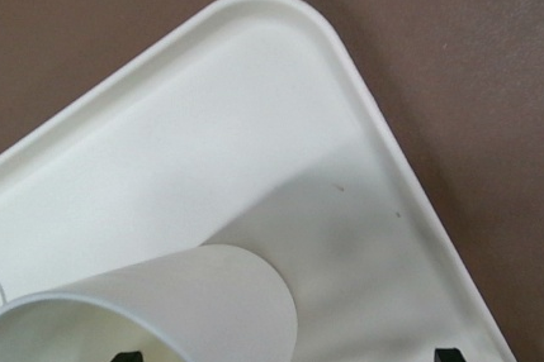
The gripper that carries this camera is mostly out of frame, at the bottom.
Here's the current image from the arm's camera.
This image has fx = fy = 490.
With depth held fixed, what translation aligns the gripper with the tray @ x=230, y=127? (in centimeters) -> 2.3 centimeters to the left, 7.6 centimeters up
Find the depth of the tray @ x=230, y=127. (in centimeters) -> approx. 18.3 centimeters
